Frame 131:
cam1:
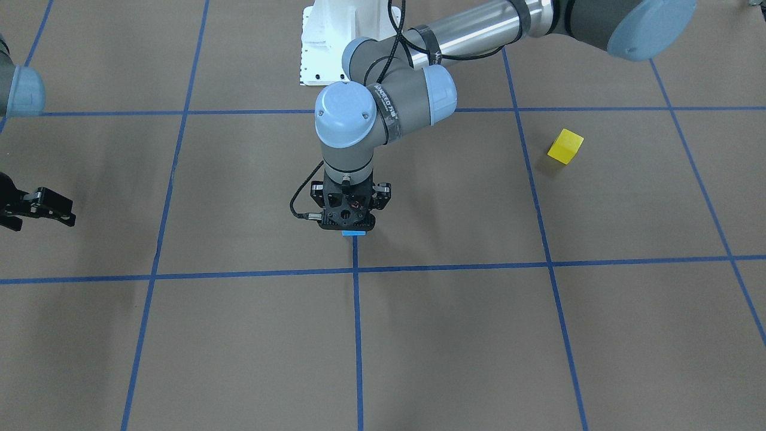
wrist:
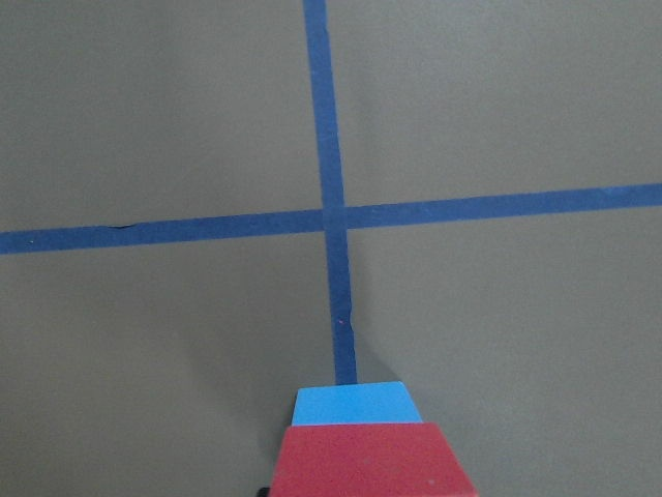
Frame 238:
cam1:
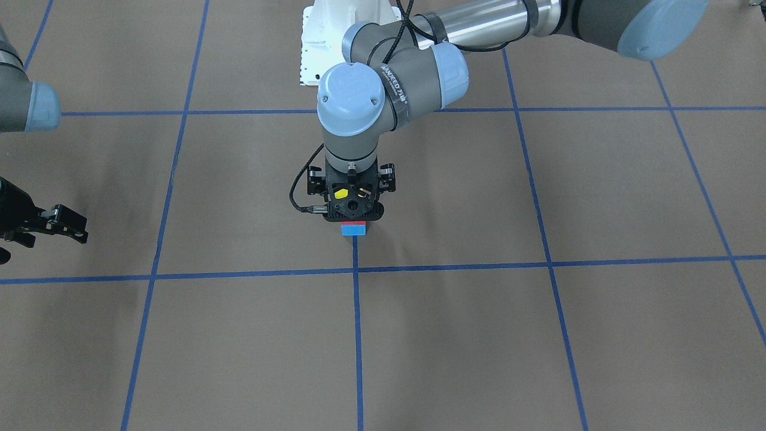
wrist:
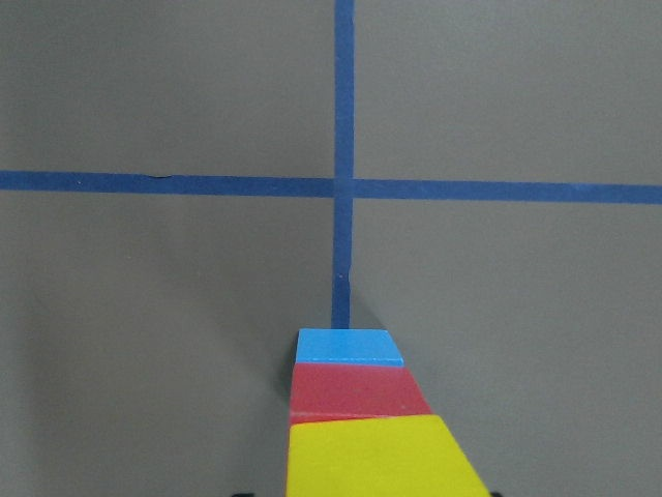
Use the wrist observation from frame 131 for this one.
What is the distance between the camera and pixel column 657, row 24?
Looking through the camera, pixel column 657, row 24 is about 0.215 m away.
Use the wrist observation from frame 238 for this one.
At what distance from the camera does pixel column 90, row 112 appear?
The z-distance from the camera to pixel column 90, row 112 is 0.249 m.
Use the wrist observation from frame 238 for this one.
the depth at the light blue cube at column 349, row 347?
The camera sees the light blue cube at column 349, row 347 at a depth of 0.233 m.
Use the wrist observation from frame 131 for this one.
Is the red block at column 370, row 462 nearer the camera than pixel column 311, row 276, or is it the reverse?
Between the red block at column 370, row 462 and pixel column 311, row 276, the one closer to the camera is the red block at column 370, row 462.
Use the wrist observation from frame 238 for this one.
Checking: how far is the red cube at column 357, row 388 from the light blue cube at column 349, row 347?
The segment joining the red cube at column 357, row 388 and the light blue cube at column 349, row 347 has a length of 0.041 m.
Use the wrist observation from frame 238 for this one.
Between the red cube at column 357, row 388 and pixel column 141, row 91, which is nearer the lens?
Comparing pixel column 141, row 91 with the red cube at column 357, row 388, the nearer to the camera is the red cube at column 357, row 388.
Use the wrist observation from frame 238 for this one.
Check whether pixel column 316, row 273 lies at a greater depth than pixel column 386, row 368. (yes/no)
yes
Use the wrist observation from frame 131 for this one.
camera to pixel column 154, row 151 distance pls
Relative to the camera, pixel column 154, row 151 sits at a depth of 0.219 m.
